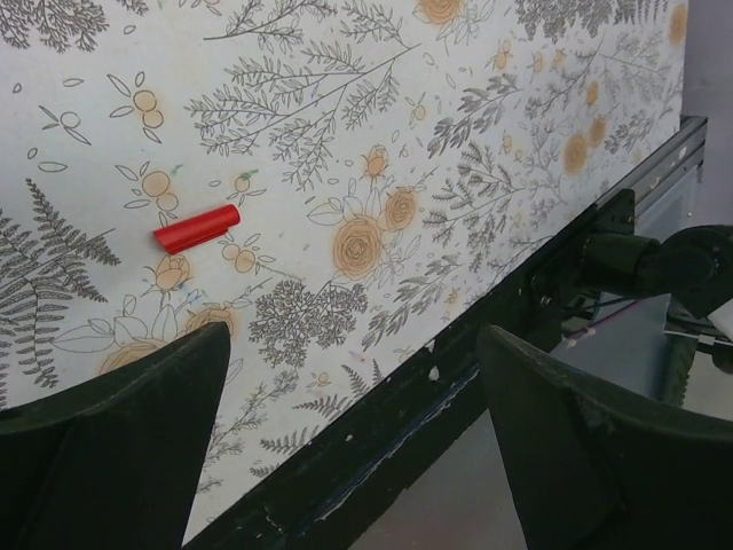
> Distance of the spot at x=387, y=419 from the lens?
Approx. 35.8 centimeters.
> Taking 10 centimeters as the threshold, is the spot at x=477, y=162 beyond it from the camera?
Yes.
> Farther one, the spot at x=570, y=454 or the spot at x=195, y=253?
The spot at x=195, y=253.
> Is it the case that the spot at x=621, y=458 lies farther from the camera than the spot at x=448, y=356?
No.
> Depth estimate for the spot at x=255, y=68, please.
Approx. 22.5 centimeters.
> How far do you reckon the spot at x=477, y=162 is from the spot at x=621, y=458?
Approx. 30.1 centimeters.
